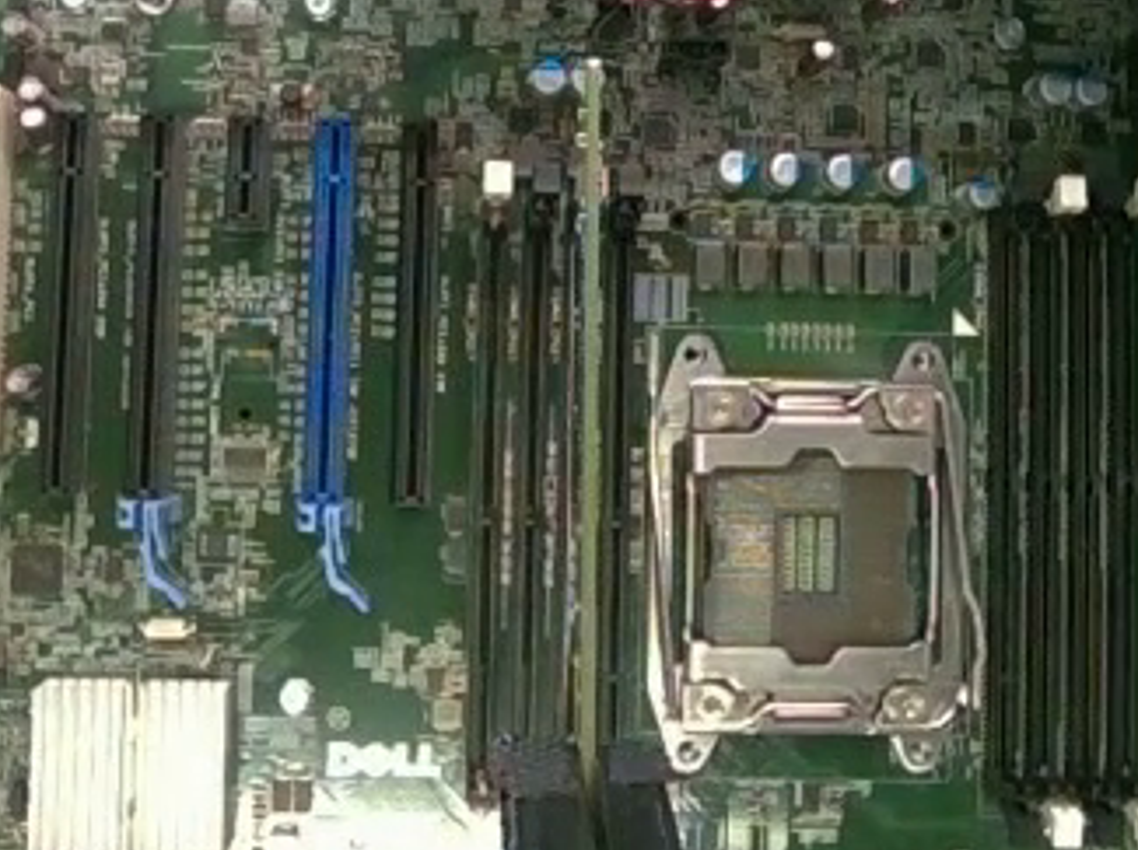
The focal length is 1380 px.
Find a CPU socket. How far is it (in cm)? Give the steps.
Position in the image: (810, 550)
Opposite edges: (812, 384), (817, 734)
Size in pixels = sqrt((817 - 812)^2 + (734 - 384)^2) = 350 px
Real size ≈ 8.2 cm
Depth = focal length * real size / size in pixels = 1380 * 8.2 / 350 = 32.3 cm
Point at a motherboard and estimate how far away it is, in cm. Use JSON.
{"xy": [397, 365], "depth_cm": 32.9}
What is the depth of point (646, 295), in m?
0.33
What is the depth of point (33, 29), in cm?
32.9
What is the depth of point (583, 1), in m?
0.34
